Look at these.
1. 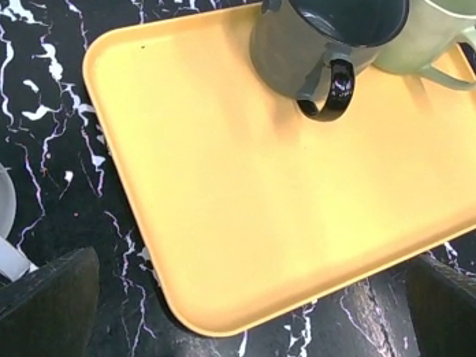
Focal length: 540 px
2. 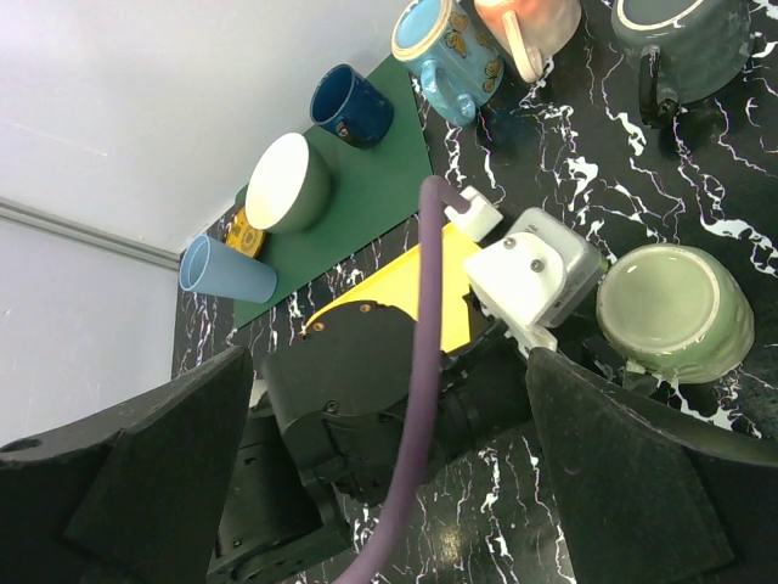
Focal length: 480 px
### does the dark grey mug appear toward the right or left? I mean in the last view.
Right.

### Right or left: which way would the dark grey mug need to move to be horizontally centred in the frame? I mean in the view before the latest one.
Left.

